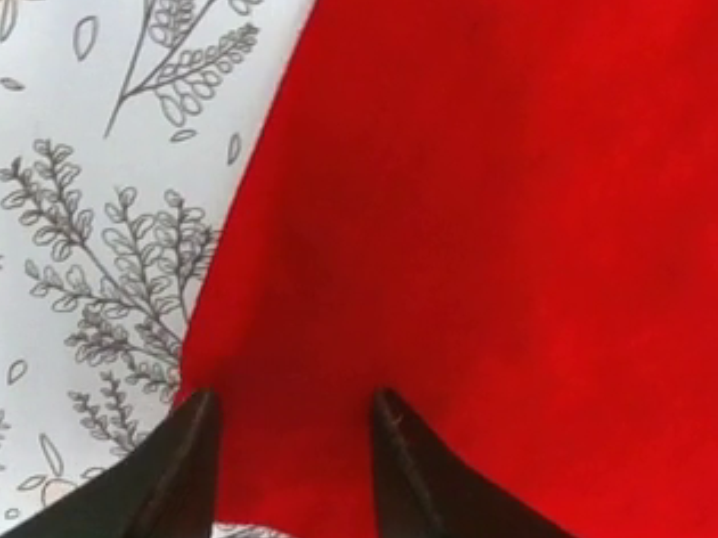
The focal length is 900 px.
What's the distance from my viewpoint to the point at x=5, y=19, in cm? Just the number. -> 13.0
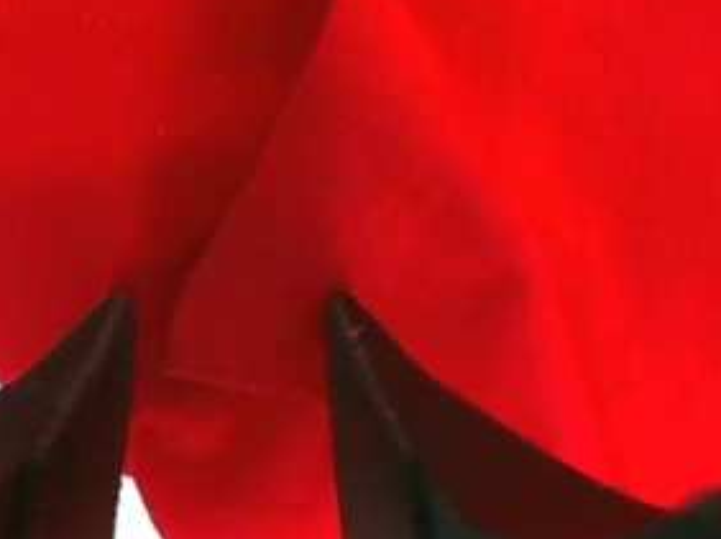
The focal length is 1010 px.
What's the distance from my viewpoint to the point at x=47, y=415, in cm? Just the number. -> 9.5
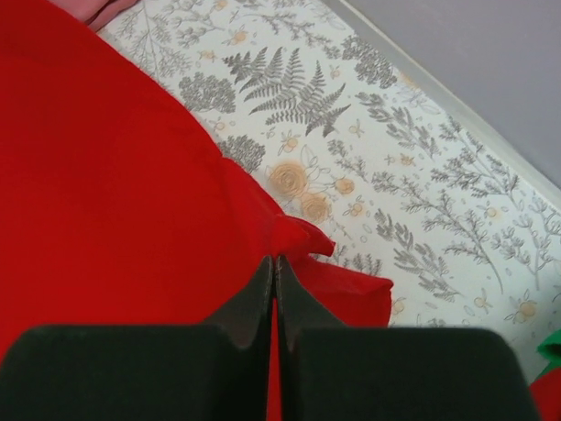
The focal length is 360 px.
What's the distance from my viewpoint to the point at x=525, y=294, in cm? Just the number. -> 32.6
